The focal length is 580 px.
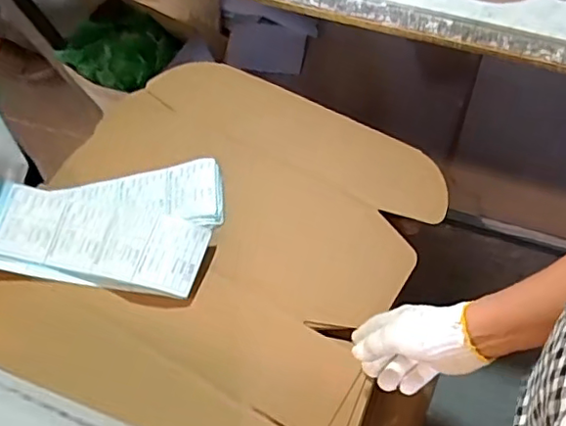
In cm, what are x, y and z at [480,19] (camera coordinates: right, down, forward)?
(25.2, -24.8, 70.7)

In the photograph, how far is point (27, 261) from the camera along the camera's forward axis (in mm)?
764

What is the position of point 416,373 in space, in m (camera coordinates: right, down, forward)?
(0.139, 0.166, 0.583)

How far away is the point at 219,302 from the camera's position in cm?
69.2

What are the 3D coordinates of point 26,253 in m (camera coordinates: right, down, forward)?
(-0.279, 0.047, 0.765)

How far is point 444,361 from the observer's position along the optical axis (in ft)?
1.674

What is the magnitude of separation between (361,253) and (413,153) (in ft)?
0.506

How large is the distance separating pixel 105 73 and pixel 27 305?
776 millimetres

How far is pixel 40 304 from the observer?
744 mm

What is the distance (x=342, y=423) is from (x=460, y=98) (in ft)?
3.224

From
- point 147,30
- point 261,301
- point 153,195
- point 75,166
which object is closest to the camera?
point 261,301

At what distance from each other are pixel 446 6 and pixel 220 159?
35.0 centimetres

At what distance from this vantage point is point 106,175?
84.4 centimetres

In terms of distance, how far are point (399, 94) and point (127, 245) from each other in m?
0.906

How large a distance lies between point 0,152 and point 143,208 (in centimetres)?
16.5

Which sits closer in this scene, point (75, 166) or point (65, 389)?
point (65, 389)

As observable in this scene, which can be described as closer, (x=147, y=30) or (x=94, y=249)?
(x=94, y=249)

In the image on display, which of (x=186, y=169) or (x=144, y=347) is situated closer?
(x=144, y=347)

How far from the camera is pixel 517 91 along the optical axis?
3.826ft

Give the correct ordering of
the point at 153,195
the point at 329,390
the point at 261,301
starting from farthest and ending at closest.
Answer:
the point at 153,195
the point at 261,301
the point at 329,390

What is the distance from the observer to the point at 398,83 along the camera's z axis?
1422 mm

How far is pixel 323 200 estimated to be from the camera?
29.45 inches

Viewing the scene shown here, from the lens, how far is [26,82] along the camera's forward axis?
199.0 centimetres
